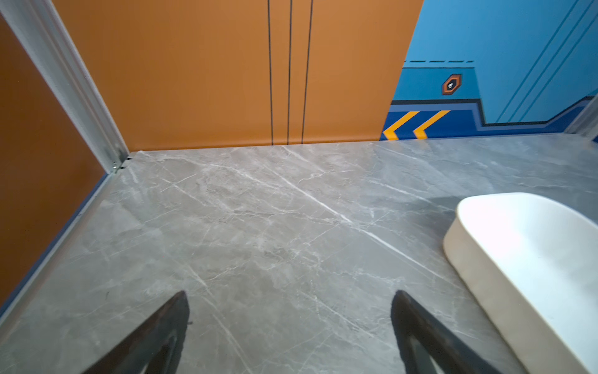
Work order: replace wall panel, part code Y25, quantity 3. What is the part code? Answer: The part code is Y25.
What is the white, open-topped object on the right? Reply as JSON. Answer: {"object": "bin"}
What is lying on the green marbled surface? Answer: The marbled surface is grey, not green, and a white open container is on it.
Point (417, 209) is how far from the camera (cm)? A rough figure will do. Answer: 35cm
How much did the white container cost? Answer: Can't tell from the photo.
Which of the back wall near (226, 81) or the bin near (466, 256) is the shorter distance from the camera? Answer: the bin
